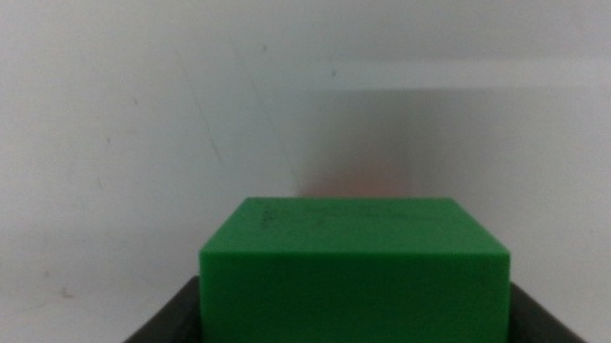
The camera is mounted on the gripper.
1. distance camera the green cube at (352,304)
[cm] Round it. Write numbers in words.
ten centimetres
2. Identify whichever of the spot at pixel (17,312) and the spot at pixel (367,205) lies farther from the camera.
the spot at pixel (17,312)
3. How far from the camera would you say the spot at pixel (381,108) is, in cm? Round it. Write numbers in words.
twenty-three centimetres
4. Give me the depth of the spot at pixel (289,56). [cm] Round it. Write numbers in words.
twenty-three centimetres
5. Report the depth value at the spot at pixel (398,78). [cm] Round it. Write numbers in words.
twenty-three centimetres
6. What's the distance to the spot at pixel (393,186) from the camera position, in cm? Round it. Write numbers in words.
twenty-three centimetres
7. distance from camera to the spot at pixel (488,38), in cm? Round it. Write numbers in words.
twenty-three centimetres
